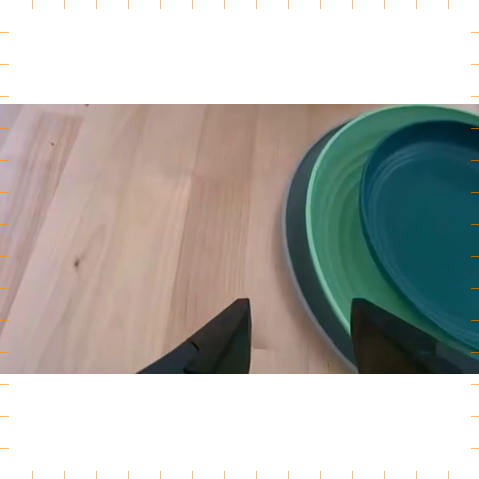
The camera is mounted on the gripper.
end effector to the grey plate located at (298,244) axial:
10.9 cm
